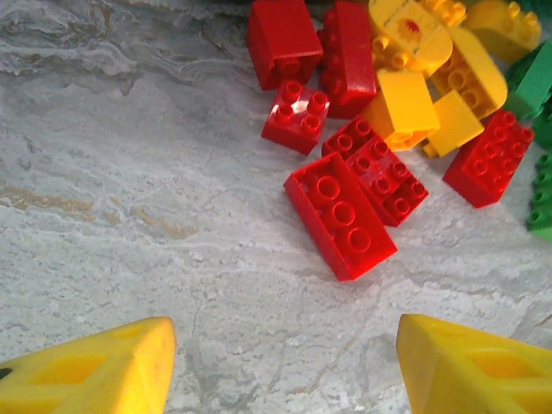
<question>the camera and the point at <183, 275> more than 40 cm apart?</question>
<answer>no</answer>
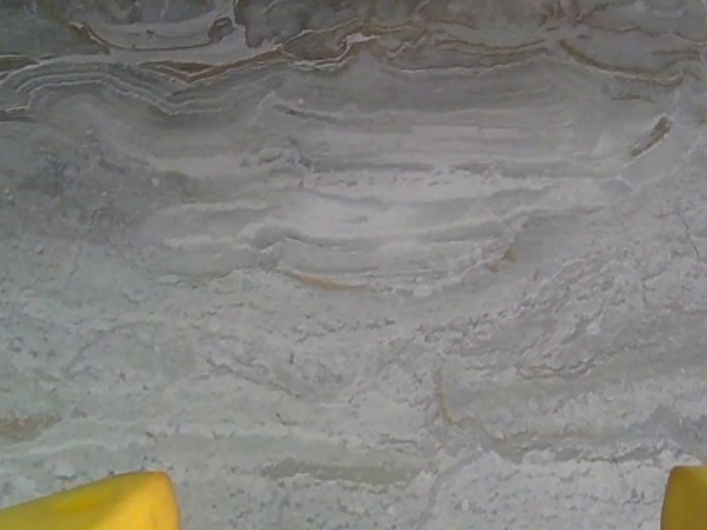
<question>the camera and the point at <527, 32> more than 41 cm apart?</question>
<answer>no</answer>
